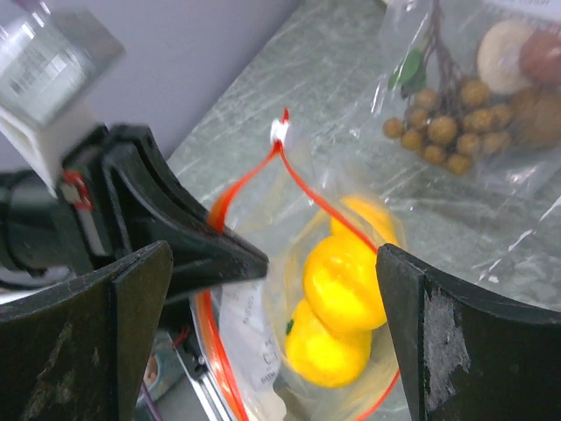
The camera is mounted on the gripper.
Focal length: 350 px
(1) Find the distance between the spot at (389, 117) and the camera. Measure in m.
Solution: About 0.355 meters from the camera.
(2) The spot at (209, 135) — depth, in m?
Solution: Close to 0.611 meters.
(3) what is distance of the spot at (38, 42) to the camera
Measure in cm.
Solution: Around 12.4 centimeters.
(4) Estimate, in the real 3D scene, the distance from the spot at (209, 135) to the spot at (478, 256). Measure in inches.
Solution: ~18.0 inches
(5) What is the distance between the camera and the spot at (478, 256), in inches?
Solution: It's 14.4 inches away.
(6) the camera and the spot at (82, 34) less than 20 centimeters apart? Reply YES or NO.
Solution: YES
